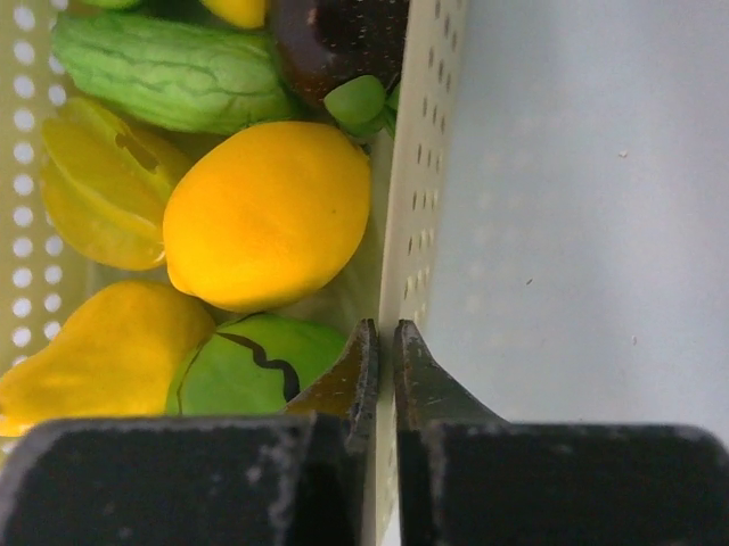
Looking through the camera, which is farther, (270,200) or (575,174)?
(575,174)

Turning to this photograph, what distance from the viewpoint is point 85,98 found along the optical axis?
22.4 cm

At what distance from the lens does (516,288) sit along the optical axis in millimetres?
205

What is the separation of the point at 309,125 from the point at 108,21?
0.360 feet

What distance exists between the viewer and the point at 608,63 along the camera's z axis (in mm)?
186

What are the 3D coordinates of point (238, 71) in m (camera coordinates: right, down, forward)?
(-0.049, -0.079, 0.194)

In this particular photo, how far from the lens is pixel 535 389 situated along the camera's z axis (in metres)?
0.21

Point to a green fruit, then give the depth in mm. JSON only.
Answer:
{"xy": [246, 369], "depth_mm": 175}

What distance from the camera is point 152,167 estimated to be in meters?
0.21

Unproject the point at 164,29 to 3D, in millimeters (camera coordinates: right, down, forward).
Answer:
(-82, -100, 205)

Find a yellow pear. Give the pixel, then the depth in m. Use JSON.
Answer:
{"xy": [97, 360], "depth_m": 0.197}

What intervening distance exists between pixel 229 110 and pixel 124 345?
0.338 ft

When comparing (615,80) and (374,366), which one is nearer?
(374,366)

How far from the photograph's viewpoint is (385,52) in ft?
0.53

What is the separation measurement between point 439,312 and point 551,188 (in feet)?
0.23

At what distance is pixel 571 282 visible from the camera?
198 mm

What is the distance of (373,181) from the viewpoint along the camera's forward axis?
0.20m

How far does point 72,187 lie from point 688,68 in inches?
10.05

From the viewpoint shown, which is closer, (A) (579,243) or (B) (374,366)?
(B) (374,366)

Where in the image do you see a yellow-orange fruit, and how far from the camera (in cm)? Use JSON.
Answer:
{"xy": [267, 211], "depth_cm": 17.1}
